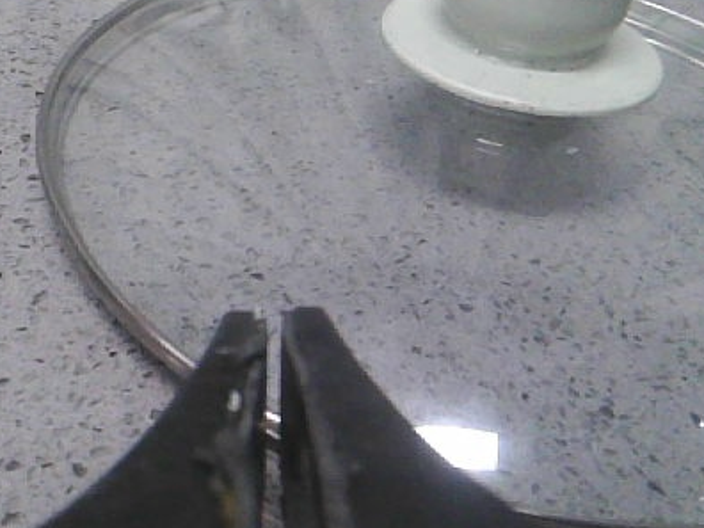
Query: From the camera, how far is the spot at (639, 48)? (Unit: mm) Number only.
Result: 240
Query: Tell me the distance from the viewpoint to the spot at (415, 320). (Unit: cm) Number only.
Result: 19.8
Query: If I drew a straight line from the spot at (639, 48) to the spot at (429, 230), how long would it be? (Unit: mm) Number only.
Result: 78
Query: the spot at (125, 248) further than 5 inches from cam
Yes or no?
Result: yes
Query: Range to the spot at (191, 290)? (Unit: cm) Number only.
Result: 19.4
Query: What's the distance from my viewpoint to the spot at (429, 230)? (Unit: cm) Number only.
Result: 22.4
